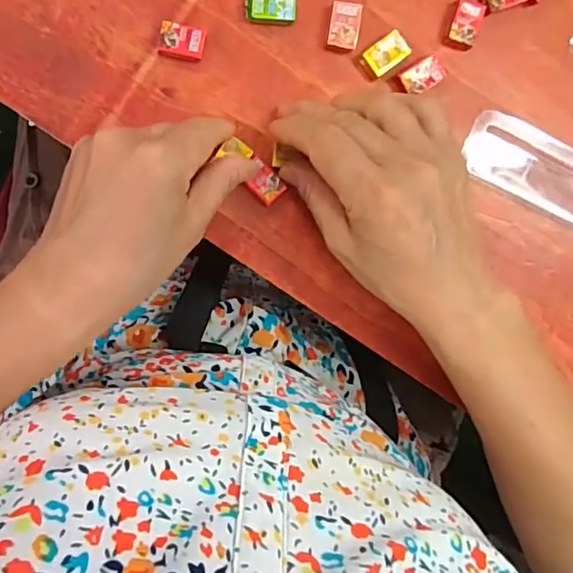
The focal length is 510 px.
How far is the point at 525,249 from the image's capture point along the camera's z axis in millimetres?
337

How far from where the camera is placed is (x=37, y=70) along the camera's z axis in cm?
26.1

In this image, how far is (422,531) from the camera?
0.786 feet

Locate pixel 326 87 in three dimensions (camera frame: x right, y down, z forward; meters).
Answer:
(0.023, -0.118, 0.296)

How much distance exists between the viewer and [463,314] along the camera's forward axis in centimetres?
26.6

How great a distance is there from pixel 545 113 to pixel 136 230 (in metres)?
0.261

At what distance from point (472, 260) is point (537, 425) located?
0.085 m

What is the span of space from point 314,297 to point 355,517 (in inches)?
4.80

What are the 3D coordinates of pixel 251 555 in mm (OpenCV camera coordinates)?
(-15, 99, 205)

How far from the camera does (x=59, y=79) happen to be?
10.41 inches

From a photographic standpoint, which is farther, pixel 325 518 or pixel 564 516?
pixel 564 516

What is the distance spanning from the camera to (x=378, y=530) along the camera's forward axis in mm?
234

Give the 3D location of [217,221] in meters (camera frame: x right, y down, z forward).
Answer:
(-0.041, -0.038, 0.295)

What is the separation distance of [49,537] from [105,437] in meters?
0.050

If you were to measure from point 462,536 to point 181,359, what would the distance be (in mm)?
159

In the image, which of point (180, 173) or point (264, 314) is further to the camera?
point (264, 314)

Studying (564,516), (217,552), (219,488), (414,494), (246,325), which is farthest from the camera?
(246,325)

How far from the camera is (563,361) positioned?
1.168 feet

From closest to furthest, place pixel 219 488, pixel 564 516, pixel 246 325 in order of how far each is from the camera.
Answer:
pixel 219 488 < pixel 564 516 < pixel 246 325

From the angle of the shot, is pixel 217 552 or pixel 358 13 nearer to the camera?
pixel 217 552

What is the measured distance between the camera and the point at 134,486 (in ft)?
0.678

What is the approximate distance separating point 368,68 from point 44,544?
0.277 metres

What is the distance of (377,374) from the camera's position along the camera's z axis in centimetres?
37.9
